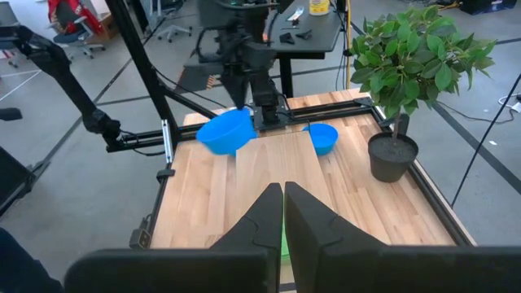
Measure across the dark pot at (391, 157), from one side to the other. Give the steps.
Real size ≈ 10.6 cm
Edges: (393, 142), (393, 181)
Size in pixels = 181 - 142 = 39 px
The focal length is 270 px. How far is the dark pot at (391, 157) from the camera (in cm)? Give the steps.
Depth = focal length · real size / size in pixels = 270 · 10.6 / 39 = 73.4 cm
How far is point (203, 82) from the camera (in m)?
3.102
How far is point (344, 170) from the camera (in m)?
0.775
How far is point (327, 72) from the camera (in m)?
2.830
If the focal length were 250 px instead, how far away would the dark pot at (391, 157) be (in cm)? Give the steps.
Depth = focal length · real size / size in pixels = 250 · 10.6 / 39 = 67.9 cm
